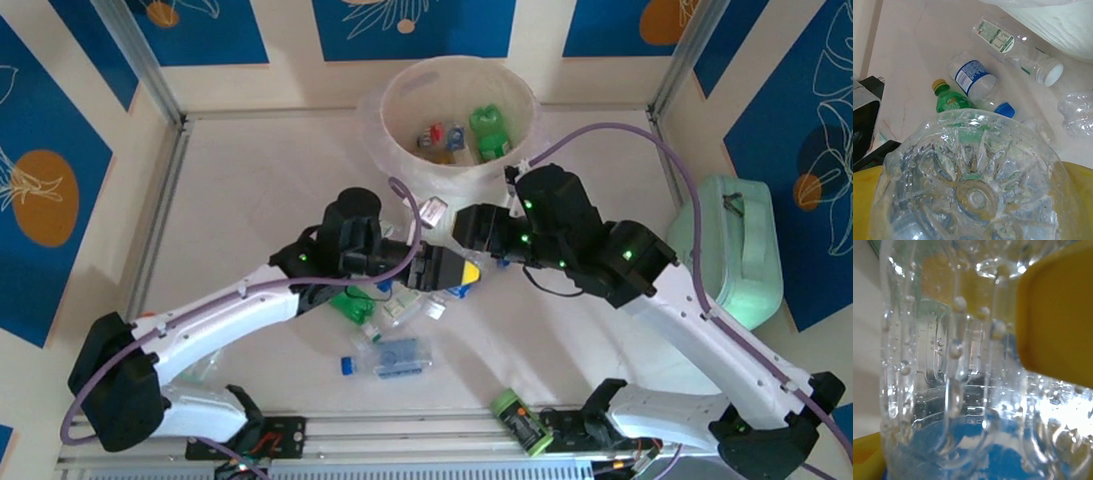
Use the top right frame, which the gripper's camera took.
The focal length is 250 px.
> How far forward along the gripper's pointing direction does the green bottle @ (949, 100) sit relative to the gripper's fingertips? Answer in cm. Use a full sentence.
Along the tool axis, the green bottle @ (949, 100) sits beyond the tool tip by 30.6 centimeters.
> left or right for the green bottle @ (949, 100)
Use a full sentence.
To bring the tool in line with the green bottle @ (949, 100), nudge it left.
